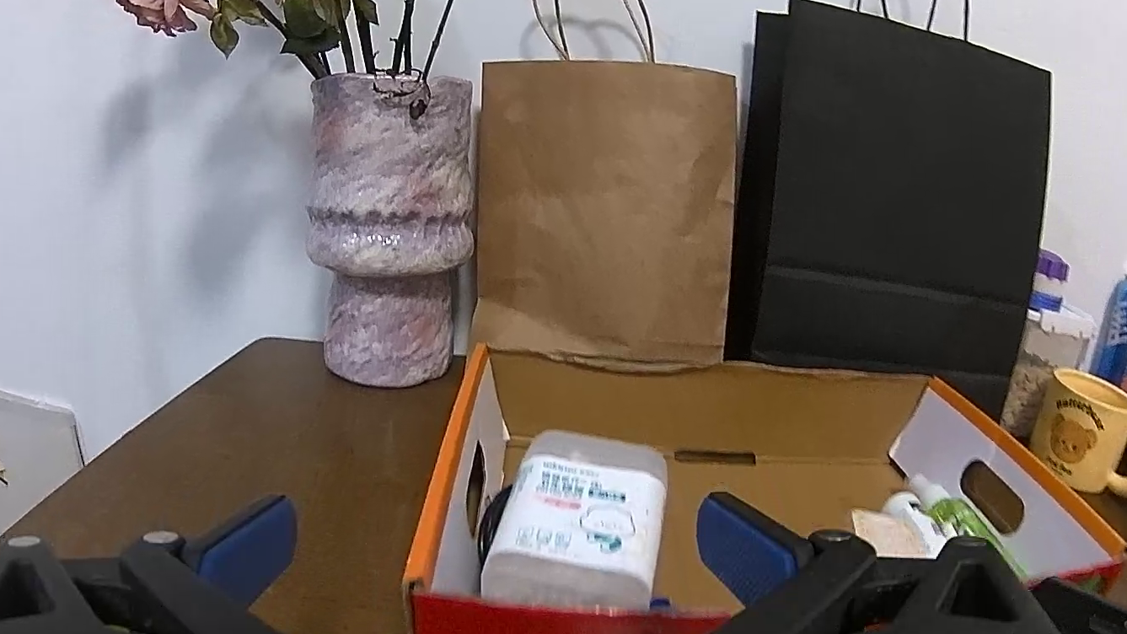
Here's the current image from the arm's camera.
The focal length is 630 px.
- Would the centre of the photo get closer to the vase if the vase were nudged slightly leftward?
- No
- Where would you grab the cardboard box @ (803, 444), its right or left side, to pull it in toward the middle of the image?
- Left
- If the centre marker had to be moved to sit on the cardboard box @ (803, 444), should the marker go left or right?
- Right
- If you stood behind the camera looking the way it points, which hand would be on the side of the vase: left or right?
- Left
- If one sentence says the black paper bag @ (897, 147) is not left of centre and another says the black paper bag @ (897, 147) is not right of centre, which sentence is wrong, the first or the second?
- The second
